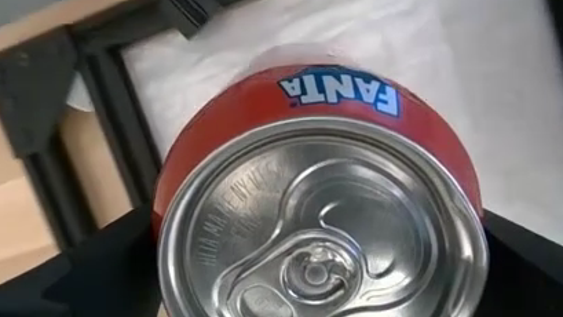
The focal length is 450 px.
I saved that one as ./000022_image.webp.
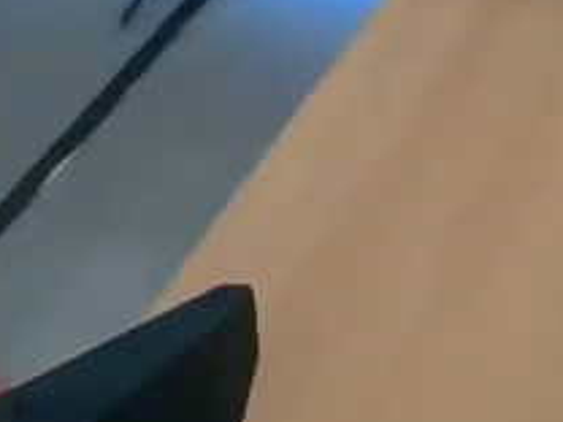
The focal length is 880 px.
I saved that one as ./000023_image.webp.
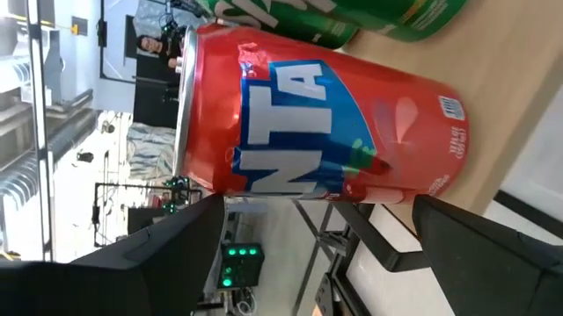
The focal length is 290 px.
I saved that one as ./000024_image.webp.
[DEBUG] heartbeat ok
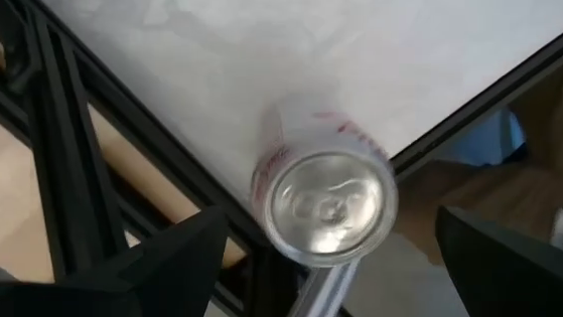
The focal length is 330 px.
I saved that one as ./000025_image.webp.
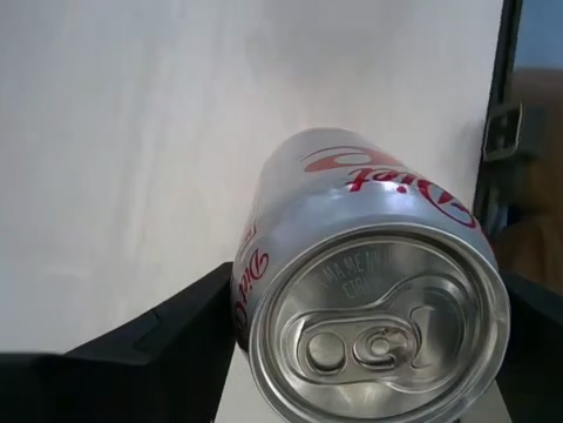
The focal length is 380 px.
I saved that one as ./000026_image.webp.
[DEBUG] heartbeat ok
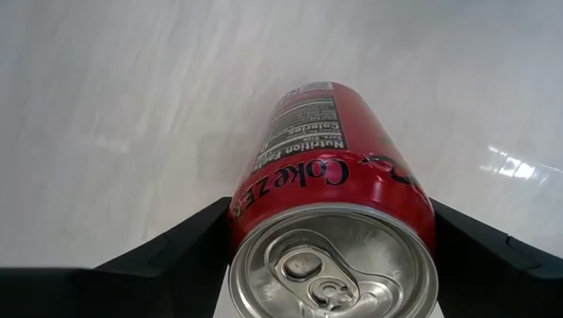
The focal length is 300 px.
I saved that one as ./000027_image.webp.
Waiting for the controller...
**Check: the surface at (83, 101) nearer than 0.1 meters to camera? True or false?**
false

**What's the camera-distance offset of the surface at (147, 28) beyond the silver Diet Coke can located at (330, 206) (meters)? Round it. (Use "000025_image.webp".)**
The surface at (147, 28) sits 0.08 meters further back.

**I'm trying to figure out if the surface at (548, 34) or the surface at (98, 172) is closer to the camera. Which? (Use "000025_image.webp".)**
The surface at (98, 172) sits closer.

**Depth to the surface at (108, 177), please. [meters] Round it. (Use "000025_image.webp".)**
0.15 meters, roughly.

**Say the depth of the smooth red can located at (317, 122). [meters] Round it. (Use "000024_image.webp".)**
0.10 meters or so.

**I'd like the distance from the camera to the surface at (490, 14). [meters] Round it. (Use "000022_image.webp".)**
0.23 meters.

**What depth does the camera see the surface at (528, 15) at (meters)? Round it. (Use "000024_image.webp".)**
Depth: 0.11 meters.

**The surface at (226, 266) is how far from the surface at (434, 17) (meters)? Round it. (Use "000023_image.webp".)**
I get 0.17 meters.

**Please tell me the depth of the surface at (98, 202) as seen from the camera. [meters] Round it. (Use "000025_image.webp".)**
Somewhere near 0.14 meters.

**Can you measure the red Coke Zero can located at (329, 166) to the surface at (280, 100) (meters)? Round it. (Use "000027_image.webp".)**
~0.10 meters

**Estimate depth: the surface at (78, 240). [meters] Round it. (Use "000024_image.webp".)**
Depth: 4.03 meters.

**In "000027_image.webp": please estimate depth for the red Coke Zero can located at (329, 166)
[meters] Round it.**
It's roughly 0.08 meters from the lens.

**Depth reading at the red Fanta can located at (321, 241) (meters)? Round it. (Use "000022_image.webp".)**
Somewhere near 0.08 meters.

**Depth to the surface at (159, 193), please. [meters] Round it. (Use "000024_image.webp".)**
Roughly 4.27 meters.

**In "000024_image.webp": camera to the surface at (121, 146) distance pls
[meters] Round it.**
The depth is 4.33 meters.

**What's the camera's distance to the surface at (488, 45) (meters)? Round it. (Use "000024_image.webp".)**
Looks like 0.12 meters.

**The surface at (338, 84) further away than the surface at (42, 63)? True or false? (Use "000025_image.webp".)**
true

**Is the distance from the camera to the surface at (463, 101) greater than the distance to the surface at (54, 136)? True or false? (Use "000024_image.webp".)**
false

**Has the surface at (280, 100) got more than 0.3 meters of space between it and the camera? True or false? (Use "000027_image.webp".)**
false

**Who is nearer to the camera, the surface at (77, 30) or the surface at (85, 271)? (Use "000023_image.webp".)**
Closer: the surface at (85, 271)

